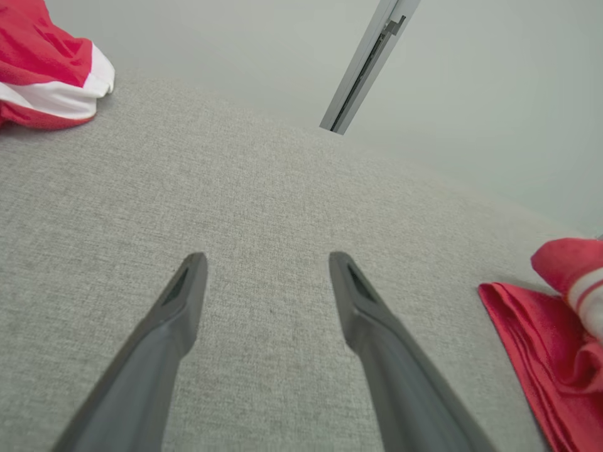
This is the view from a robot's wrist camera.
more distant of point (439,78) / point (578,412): Point (439,78)
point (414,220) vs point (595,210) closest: Point (414,220)
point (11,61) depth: 187mm
